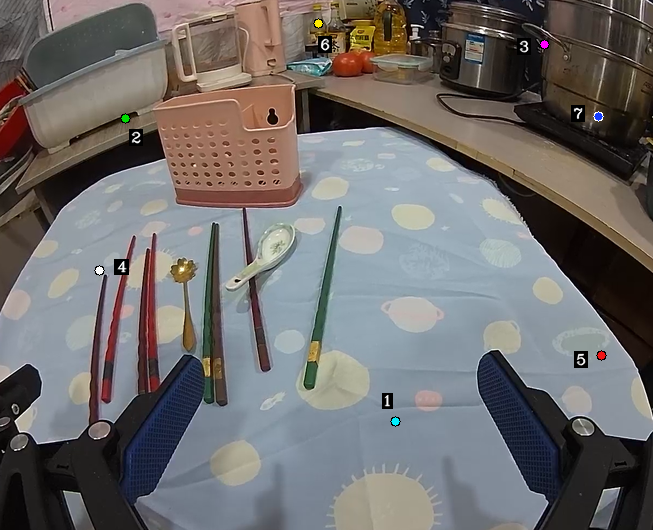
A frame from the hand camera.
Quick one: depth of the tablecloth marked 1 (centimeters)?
That's 21.0 cm.

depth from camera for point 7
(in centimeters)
Roughly 41.6 cm.

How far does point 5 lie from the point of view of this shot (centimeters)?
About 22.3 cm.

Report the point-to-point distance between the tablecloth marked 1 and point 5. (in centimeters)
My estimate is 20.4 cm.

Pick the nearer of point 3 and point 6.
Looks like point 3.

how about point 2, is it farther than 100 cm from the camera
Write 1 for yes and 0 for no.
0

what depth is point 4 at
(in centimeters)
I'd estimate 35.0 cm.

